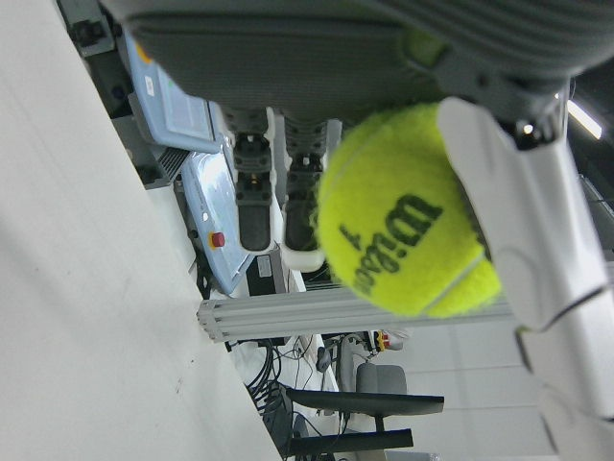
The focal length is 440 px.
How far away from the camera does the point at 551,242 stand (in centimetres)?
7.6

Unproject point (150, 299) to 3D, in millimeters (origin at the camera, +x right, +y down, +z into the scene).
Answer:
(-204, 91, 572)

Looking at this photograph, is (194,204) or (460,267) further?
(194,204)

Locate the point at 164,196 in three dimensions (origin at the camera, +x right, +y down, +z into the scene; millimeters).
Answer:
(-241, -54, 741)

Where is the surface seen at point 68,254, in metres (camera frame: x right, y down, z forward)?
(-0.243, 0.027, 0.449)

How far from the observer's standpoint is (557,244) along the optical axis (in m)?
0.076

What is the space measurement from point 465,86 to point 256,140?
0.114 meters

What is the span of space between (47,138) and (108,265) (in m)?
0.150

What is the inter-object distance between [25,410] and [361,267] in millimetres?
396

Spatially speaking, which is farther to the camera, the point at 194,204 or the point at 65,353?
the point at 194,204

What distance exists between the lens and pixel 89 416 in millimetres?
447

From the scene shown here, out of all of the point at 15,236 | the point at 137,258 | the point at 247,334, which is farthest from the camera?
the point at 247,334

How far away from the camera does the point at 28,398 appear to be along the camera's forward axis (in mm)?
382

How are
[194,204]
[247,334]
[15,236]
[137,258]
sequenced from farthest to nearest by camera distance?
[194,204], [247,334], [137,258], [15,236]

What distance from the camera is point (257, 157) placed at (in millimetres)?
184

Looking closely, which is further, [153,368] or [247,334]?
[247,334]

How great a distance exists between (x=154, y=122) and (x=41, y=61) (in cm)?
15.2

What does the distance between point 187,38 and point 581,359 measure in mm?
92

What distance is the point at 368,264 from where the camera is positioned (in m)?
0.110

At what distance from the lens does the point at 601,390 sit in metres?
0.079

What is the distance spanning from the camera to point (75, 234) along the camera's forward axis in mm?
461

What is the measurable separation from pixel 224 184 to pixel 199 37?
817 mm

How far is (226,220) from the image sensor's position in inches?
34.52
